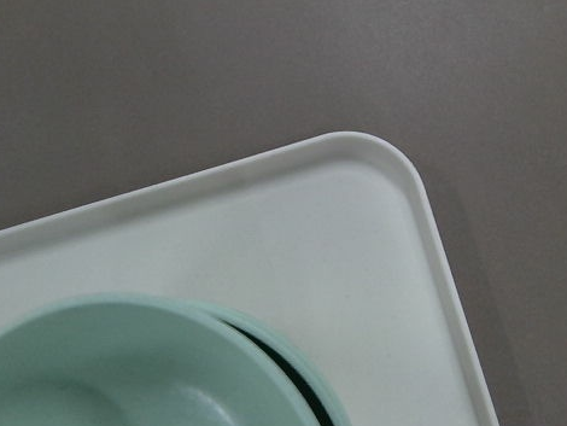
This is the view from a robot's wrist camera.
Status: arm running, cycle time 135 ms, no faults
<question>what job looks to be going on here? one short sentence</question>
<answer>Green bowls seem to be getting stacked on a white tray.</answer>
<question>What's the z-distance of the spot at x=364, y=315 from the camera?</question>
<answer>about 23.9 centimetres</answer>
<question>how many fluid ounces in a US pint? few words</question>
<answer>16 fluid ounces</answer>
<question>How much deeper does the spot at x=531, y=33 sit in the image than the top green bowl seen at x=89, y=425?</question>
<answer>about 3.4 centimetres</answer>
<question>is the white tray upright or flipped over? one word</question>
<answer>Upright</answer>
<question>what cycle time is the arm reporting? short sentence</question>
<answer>The reported cycle time is 135 ms.</answer>
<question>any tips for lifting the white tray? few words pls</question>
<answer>Hold the rim, keep it level</answer>
